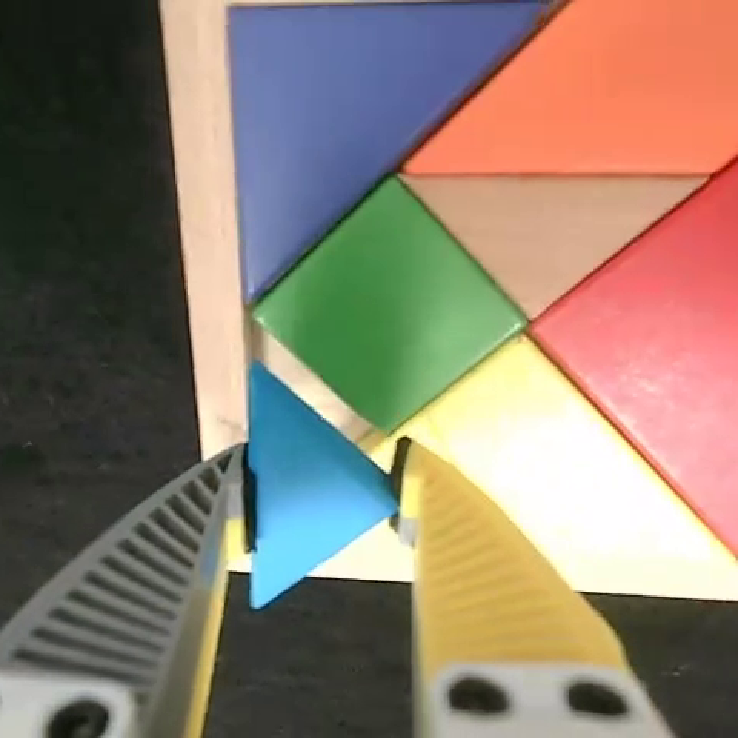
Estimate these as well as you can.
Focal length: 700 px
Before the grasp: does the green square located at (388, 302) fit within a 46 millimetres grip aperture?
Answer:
yes
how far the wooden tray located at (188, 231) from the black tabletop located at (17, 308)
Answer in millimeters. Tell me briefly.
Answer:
Estimated: 41 millimetres.
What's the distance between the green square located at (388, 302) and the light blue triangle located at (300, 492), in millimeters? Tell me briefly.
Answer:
Best guess: 37 millimetres.
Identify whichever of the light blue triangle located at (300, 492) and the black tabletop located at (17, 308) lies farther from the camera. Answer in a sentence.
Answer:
The black tabletop, it's more distant.
